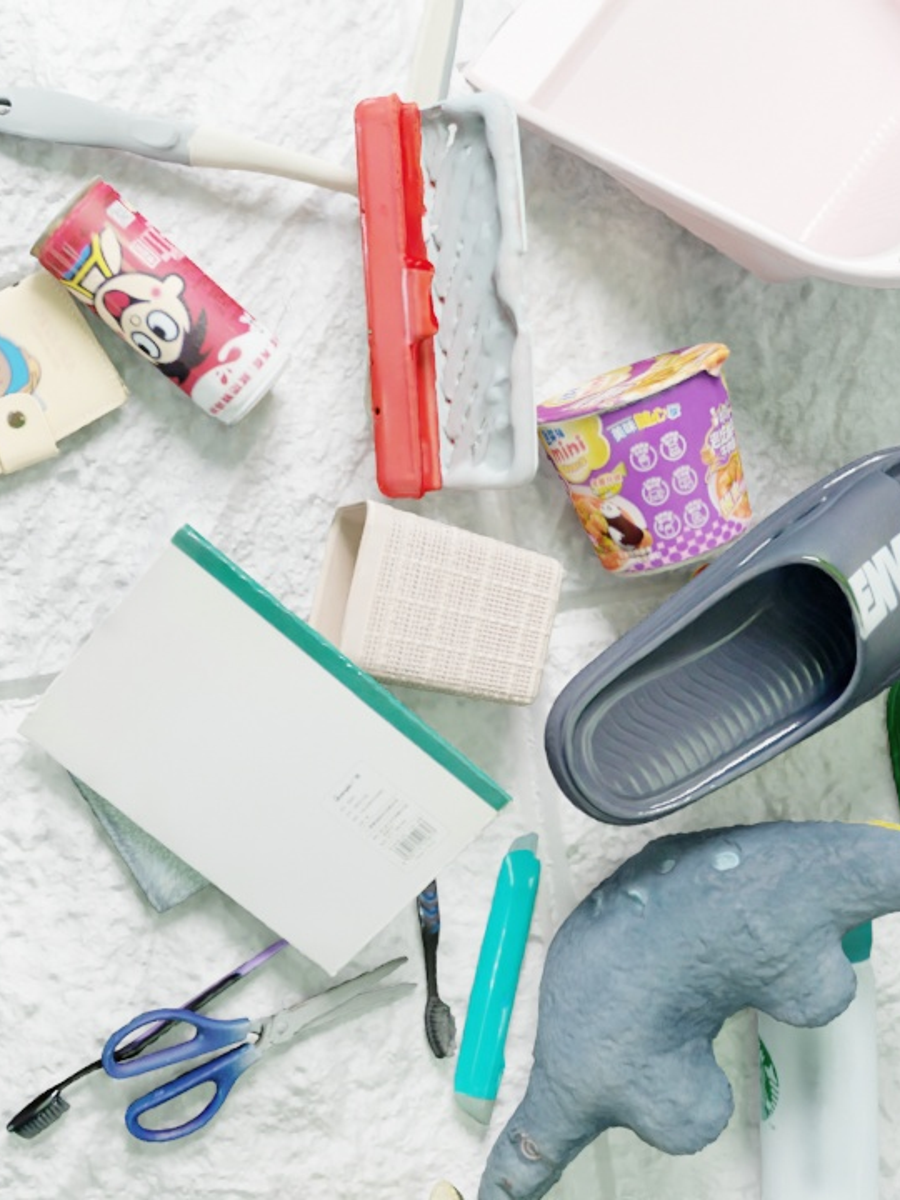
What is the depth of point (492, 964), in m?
0.836
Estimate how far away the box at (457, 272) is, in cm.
78.7
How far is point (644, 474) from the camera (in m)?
0.766
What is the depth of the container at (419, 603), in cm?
79.7
